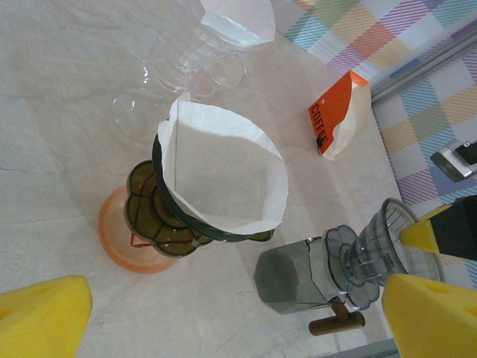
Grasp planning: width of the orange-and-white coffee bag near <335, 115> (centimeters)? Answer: About 14.6cm
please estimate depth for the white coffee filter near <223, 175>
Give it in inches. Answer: About 9.7in
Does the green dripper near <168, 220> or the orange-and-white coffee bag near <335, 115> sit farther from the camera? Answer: The orange-and-white coffee bag
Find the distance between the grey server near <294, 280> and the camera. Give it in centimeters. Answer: About 35.1cm
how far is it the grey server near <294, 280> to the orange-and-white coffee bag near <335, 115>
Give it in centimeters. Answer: About 37.5cm
